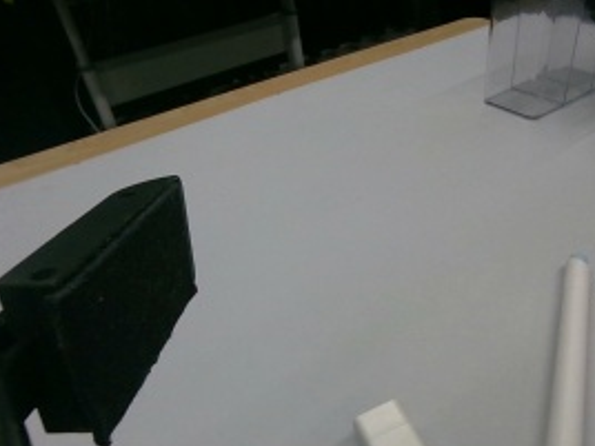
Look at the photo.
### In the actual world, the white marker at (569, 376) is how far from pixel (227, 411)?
Approximately 0.151 m.

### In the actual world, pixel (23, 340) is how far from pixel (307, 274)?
Approximately 0.226 m.

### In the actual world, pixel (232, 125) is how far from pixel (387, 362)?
Approximately 0.310 m.

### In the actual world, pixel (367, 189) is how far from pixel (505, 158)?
Approximately 0.112 m.

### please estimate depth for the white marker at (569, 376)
Approximately 0.192 m.

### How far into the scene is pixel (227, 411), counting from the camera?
Approximately 0.223 m.

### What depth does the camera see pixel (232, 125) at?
Approximately 0.472 m.

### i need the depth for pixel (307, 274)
Approximately 0.288 m.

